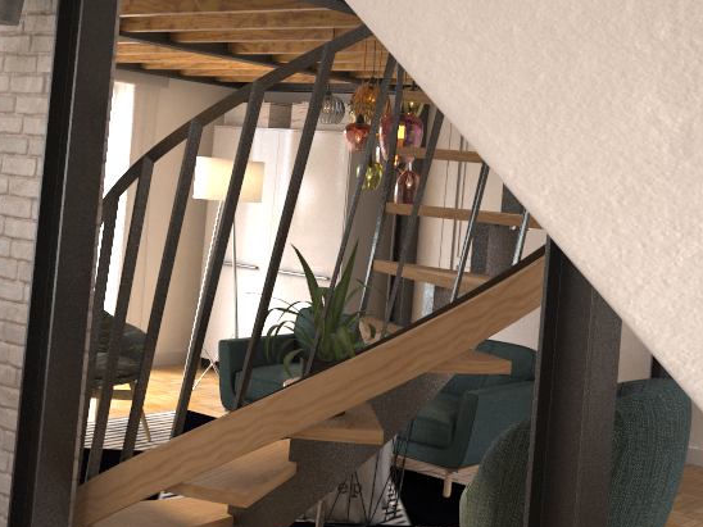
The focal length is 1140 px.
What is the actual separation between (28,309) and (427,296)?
4.39ft

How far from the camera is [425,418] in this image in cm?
621

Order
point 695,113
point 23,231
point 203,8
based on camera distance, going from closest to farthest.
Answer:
1. point 695,113
2. point 23,231
3. point 203,8

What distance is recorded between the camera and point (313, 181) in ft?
28.6

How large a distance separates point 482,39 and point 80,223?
3.35 metres

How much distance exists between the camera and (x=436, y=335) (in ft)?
11.6

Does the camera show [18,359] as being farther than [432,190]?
No

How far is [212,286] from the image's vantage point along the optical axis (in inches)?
145

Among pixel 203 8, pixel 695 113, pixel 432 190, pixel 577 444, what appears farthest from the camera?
pixel 432 190

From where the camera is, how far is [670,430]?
168 inches

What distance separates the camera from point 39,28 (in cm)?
394

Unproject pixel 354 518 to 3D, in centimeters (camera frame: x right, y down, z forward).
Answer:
(2, 121, 559)

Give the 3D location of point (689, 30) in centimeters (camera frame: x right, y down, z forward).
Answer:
(14, -10, 45)

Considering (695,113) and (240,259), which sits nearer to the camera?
(695,113)

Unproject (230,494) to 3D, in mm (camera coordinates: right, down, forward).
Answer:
(-368, 703, 3625)

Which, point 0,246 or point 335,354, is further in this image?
point 0,246

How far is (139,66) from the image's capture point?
8.92m

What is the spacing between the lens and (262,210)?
9.09 m

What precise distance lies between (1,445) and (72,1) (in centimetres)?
152

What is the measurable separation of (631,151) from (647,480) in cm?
397

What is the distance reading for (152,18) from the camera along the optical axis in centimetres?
631

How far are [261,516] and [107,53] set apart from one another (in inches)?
66.1

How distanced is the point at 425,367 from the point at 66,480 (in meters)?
1.23
